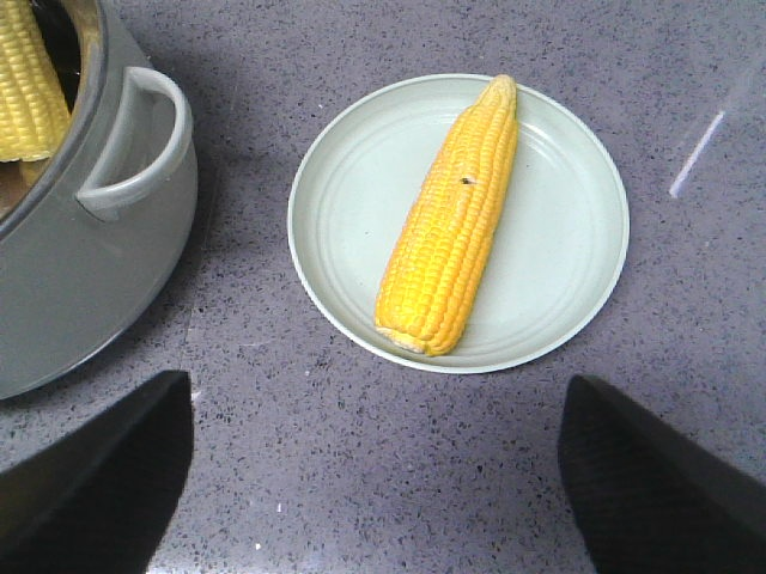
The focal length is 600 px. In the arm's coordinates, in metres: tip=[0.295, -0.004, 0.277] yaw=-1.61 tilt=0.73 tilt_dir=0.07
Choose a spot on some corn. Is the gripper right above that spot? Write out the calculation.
Corn: pixel (437, 262)
Going straight down, the gripper lands at: (410, 463)
Offset right in the image ≈ 0.015 m
Offset up in the image ≈ 0.099 m
Image right, in the arm's axes = (cos(yaw), sin(yaw)) = (cos(-1.61), sin(-1.61)) = (-0.039, -0.999)
Image up, in the arm's axes = (-sin(yaw), cos(yaw)) = (0.999, -0.039)
Move = offset right × image right + offset up × image up = 0.015 × (-0.039, -0.999) + 0.099 × (0.999, -0.039) = (0.098, -0.019) m
Target = tip + move = (0.295, -0.004) + (0.098, -0.019) = (0.393, -0.023) m
Distance to move = √(0.098² + (-0.019)²) = 0.100 m
Lined up (within 0.02 m)? 0.100 ≥ 0.02, so no
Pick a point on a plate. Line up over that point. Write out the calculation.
Plate: pixel (554, 266)
Going straight down, the gripper lands at: (410, 463)
Offset right in the image ≈ 0.085 m
Offset up in the image ≈ 0.111 m
Image right, in the arm's axes = (cos(yaw), sin(yaw)) = (cos(-1.61), sin(-1.61)) = (-0.039, -0.999)
Image up, in the arm's axes = (-sin(yaw), cos(yaw)) = (0.999, -0.039)
Move = offset right × image right + offset up × image up = 0.085 × (-0.039, -0.999) + 0.111 × (0.999, -0.039) = (0.108, -0.089) m
Target = tip + move = (0.295, -0.004) + (0.108, -0.089) = (0.403, -0.093) m
Distance to move = √(0.108² + (-0.089)²) = 0.140 m
Lined up before the move (within 0.02 m)? 0.140 ≥ 0.02, so no
